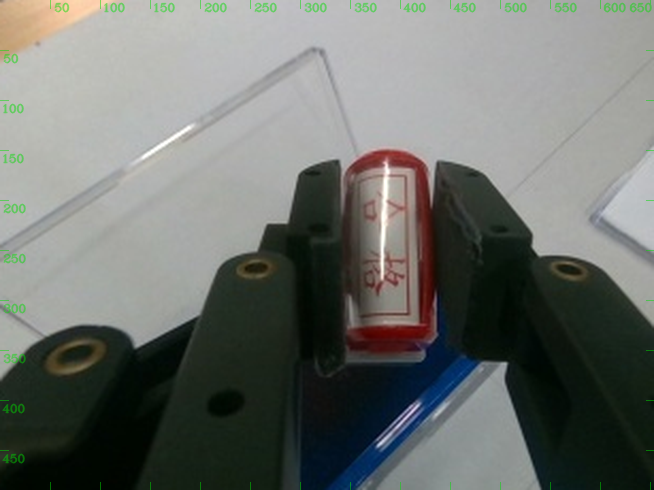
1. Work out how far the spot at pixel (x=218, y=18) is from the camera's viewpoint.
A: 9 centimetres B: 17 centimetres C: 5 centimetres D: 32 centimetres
D
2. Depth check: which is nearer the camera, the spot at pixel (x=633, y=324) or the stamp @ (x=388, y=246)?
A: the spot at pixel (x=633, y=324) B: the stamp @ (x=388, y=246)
A
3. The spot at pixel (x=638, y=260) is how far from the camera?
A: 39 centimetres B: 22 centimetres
B
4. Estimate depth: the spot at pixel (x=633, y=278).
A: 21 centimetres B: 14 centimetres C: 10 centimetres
A
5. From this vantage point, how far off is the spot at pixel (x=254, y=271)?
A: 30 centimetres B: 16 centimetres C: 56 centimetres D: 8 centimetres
D
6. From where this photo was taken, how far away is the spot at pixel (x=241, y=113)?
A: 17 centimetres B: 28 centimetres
B
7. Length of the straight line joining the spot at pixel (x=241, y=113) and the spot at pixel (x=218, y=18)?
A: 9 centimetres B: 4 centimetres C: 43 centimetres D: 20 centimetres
A
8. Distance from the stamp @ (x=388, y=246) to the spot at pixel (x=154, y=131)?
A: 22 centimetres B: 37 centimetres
A
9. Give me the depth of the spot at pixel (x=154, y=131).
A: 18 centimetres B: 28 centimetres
B
